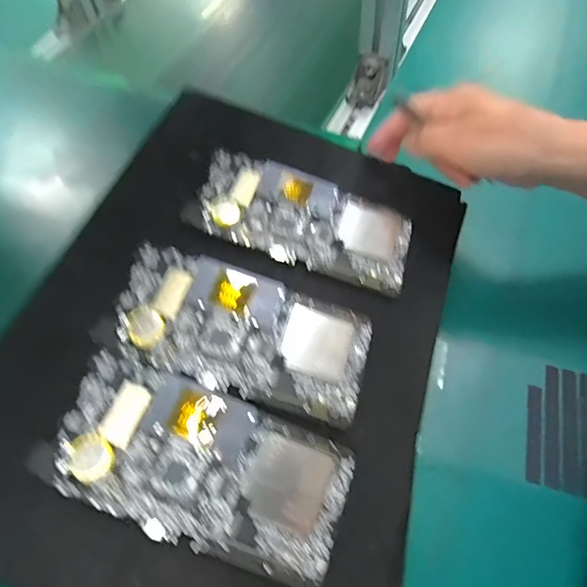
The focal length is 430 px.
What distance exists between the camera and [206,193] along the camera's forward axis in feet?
0.99

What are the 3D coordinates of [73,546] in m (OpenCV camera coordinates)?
(-0.106, 0.122, 0.209)

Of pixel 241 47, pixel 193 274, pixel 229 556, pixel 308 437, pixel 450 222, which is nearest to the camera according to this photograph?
pixel 229 556

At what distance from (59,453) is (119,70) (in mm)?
628

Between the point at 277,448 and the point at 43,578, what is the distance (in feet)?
0.41

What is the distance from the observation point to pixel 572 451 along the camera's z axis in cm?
30.2

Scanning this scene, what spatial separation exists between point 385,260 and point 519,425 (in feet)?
0.51

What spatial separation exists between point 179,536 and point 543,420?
26.0 cm

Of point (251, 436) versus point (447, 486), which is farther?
point (447, 486)

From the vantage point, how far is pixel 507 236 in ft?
1.36

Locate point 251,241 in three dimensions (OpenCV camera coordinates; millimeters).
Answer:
(-28, -35, 294)

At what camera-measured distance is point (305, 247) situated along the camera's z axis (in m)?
0.30

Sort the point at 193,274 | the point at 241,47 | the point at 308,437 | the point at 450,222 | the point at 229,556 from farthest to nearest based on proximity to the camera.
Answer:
the point at 241,47 > the point at 450,222 > the point at 193,274 > the point at 308,437 > the point at 229,556

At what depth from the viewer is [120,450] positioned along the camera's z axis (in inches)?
8.87

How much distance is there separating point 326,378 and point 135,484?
118 millimetres

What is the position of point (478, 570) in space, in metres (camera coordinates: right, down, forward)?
(0.117, 0.176, 0.274)

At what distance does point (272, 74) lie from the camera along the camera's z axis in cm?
123.8

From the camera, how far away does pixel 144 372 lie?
0.24 metres

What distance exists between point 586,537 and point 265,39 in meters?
1.27

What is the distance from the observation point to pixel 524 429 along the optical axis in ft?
1.02

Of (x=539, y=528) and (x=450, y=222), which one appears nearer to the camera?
(x=539, y=528)

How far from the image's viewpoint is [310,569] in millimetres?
219

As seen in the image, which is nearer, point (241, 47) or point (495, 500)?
point (495, 500)
